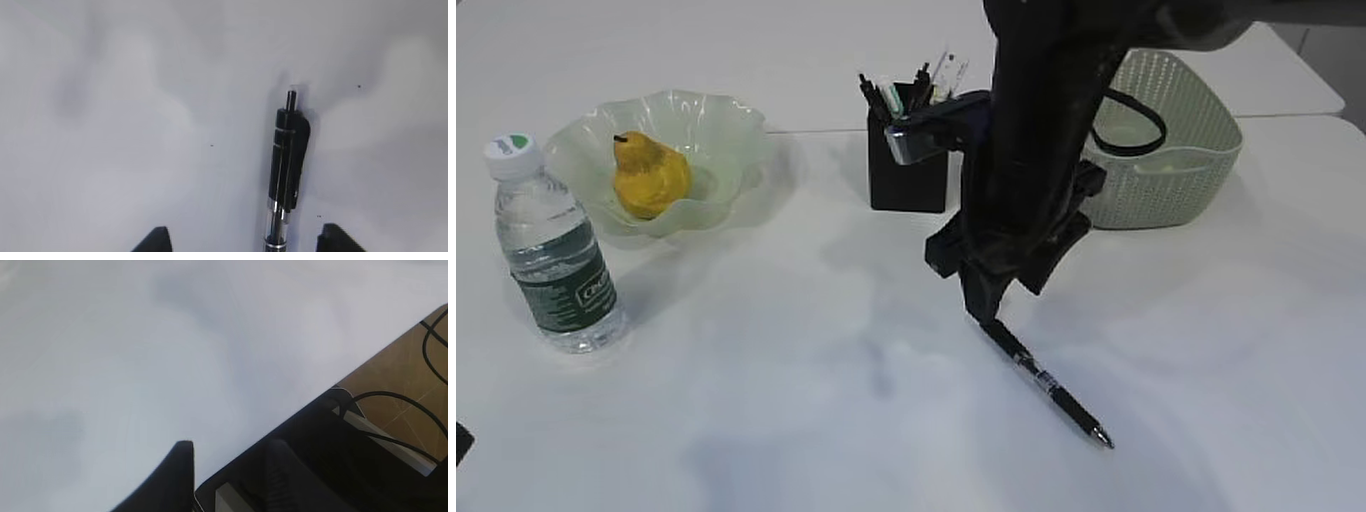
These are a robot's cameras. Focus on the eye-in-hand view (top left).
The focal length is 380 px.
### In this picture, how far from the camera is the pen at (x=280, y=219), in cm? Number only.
18.7

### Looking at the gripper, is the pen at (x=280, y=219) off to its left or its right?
right

